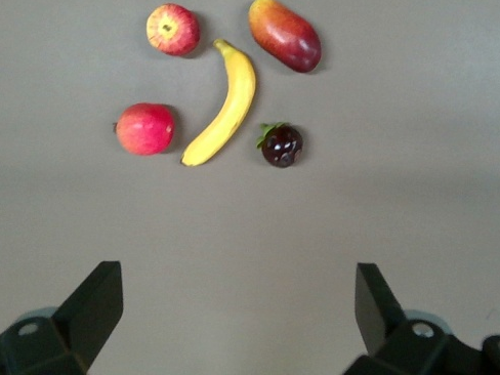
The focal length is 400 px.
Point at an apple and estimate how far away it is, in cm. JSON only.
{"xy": [172, 26], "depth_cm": 52.9}
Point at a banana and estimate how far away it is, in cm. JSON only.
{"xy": [241, 73], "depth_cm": 55.6}
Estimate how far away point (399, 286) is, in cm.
60.7
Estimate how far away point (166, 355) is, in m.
0.663
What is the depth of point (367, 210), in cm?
59.7
